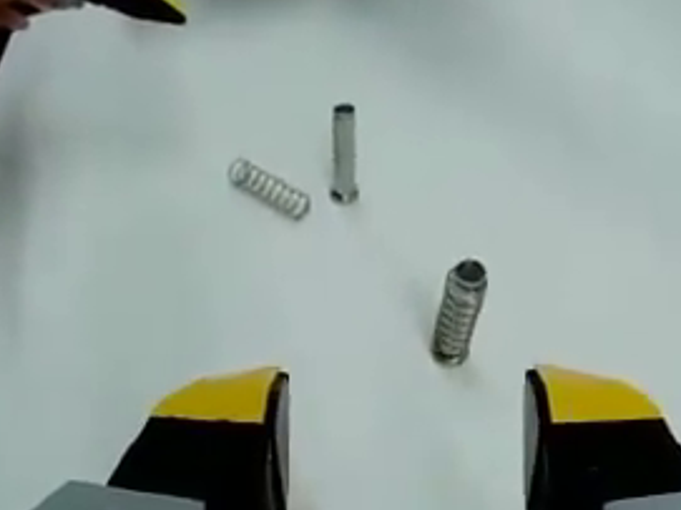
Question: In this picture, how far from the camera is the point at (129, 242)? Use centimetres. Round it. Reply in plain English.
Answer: Relative to the camera, the point at (129, 242) sits at a depth of 27 centimetres.

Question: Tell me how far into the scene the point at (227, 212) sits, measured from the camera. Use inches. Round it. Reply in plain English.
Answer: Measured from the camera, the point at (227, 212) is 11 inches away.

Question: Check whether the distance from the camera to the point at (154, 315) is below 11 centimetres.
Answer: No.

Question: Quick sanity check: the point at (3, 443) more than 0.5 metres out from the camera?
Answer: No.

